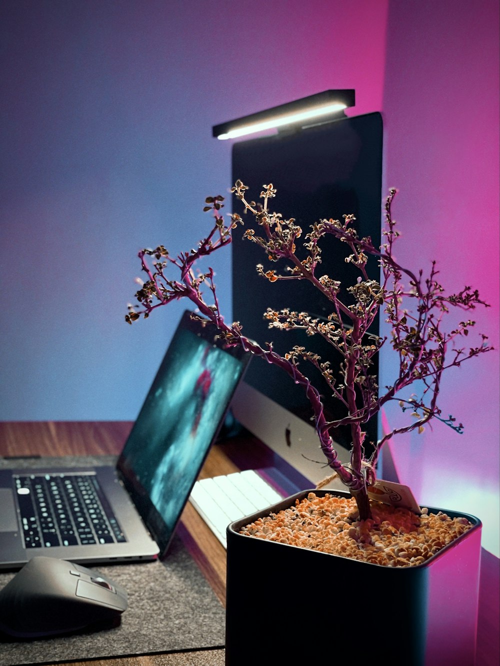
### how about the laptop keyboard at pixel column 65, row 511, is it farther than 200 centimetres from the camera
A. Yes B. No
B

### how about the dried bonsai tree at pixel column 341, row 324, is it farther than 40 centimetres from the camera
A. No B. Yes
B

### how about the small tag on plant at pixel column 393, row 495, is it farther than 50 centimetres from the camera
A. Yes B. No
A

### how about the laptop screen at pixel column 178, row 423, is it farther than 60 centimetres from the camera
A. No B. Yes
B

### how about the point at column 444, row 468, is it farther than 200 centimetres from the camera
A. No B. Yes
A

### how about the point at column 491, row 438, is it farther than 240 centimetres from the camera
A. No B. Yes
A

